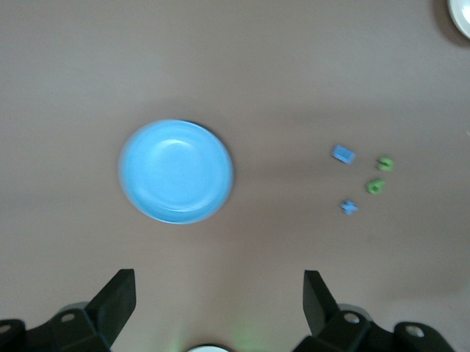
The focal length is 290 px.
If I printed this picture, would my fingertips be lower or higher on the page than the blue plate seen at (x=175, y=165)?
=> lower
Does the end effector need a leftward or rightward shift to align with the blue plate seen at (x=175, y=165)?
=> left
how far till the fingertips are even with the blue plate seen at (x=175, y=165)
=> 39cm
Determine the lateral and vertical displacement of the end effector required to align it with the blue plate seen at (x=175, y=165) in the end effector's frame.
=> 11cm to the left, 6cm up
